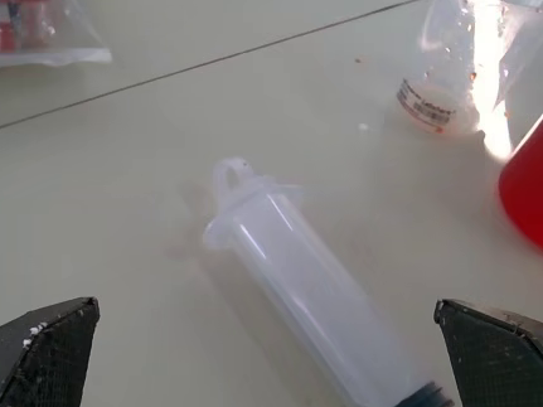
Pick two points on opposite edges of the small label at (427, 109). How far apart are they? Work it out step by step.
Actual size ≈ 4.0 cm
Edge pixels: (398, 91), (449, 123)
Size in the image = sqrt((449 - 398)^2 + (123 - 91)^2) = 60 px
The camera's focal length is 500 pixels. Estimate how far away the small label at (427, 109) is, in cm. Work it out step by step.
Distance from the camera = focal length * actual size / size in the image = 500 * 4.0 / 60 = 33.3 cm
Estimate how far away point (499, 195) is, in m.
0.303
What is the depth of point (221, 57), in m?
0.344
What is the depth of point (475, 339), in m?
0.088
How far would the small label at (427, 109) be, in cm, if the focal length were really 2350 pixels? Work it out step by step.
Distance from the camera = focal length * actual size / size in the image = 2350 * 4.0 / 60 = 156.7 cm
